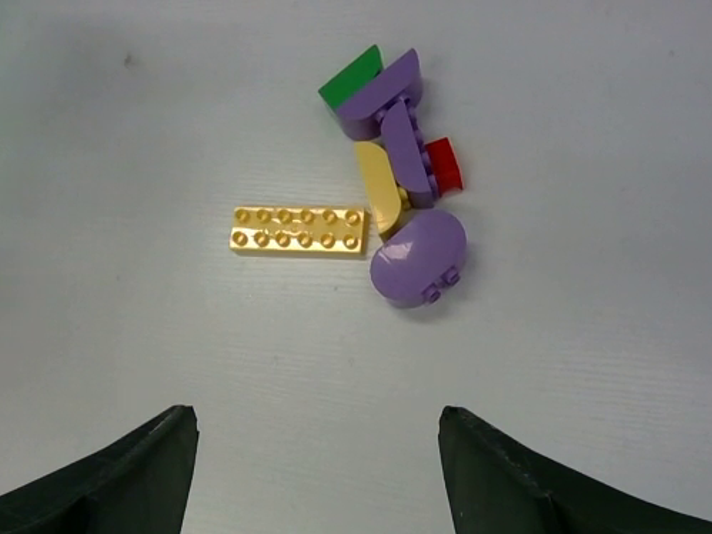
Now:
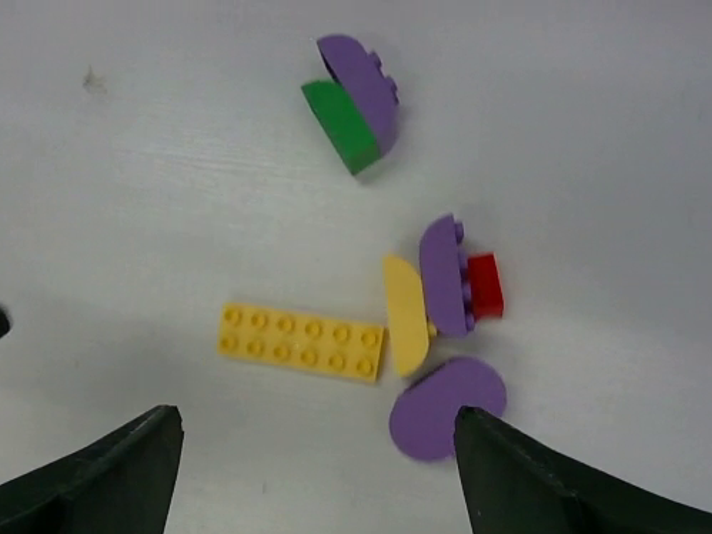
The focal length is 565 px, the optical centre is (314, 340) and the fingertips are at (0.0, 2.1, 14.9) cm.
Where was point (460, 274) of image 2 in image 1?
[418, 145]
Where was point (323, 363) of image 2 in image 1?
[316, 243]
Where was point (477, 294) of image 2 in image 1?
[436, 165]
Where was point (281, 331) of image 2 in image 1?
[281, 222]
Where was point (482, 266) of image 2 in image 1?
[439, 146]
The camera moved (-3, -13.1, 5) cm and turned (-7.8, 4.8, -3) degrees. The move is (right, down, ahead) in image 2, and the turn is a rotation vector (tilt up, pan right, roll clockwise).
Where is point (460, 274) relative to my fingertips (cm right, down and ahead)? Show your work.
Same point in image 1: (418, 145)
Lens distortion: small
With the camera's turn undone = (418, 145) rotated by (7.8, -4.8, 3) degrees = (387, 62)
Disparity in y = 62 - 274 = -212 px
Pixels from centre = 62 - 340 = -278 px
Depth = (focal length × move down - pixels from centre × move ahead) / disparity = (565 × (-13.1) - (-278) × 5) / (-212) = (-7401.5 - (-1390)) / (-212) = -6011.5 / (-212) = 28.4 cm
Right of the camera = (x - centre x) × depth / focal length = (460 - 314) × 28.4 / 565 = 7.3 cm
Down from the camera = (y - centre y) × depth / focal length = (274 - 340) × 28.4 / 565 = -3.3 cm
Offset = (right, down, depth) - fingertips = (7.3, -3.3, 28.4) - (0.0, 2.1, 14.9) = (7.3, -5.4, 13.5) cm
Between the fingers? no
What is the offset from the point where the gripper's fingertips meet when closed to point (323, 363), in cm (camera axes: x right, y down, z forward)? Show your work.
Same point in image 1: (316, 243)
Lens distortion: small
With the camera's turn undone = (316, 243) rotated by (7.8, -4.8, 3) degrees = (275, 160)
Disparity in y = 160 - 363 = -203 px
Pixels from centre = 160 - 340 = -180 px
Depth = (focal length × move down - pixels from centre × move ahead) / disparity = (565 × (-13.1) - (-180) × 5) / (-203) = (-7401.5 - (-900)) / (-203) = -6501.5 / (-203) = 32.0 cm
Right of the camera = (x - centre x) × depth / focal length = (323 - 314) × 32.0 / 565 = 0.5 cm
Down from the camera = (y - centre y) × depth / focal length = (363 - 340) × 32.0 / 565 = 1.3 cm
Offset = (right, down, depth) - fingertips = (0.5, 1.3, 32.0) - (0.0, 2.1, 14.9) = (0.5, -0.8, 17.1) cm
Between the fingers? no
